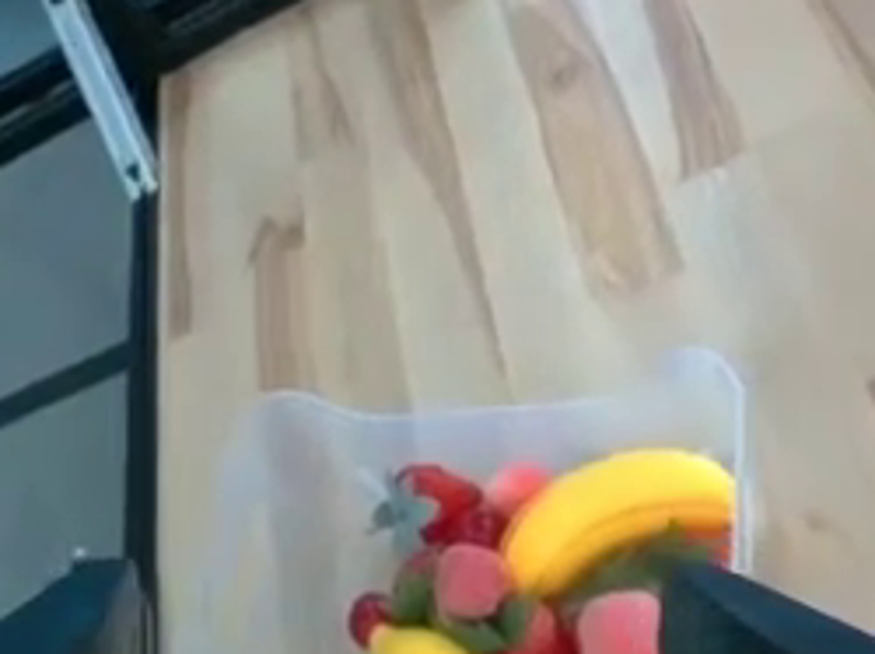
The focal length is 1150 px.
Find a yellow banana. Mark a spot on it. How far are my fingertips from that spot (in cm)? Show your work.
Where the fingertips would meet: at (438, 611), depth ~ 10.9 cm
Yellow banana: at (617, 519), depth ~ 40.5 cm
Ahead = object depth - fingertip depth = 40.5 - 10.9 = 29.6 cm
Right of the fingertips ~ 9.2 cm
Down from the fingertips ~ 1.8 cm
Distance = sqrt(ahead**2 + right**2 + down**2) = sqrt(29.6**2 + 9.2**2 + 1.8**2) = 31.0 cm
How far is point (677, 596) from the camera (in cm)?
10.5
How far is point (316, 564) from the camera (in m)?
0.504
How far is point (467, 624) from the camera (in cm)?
40.6
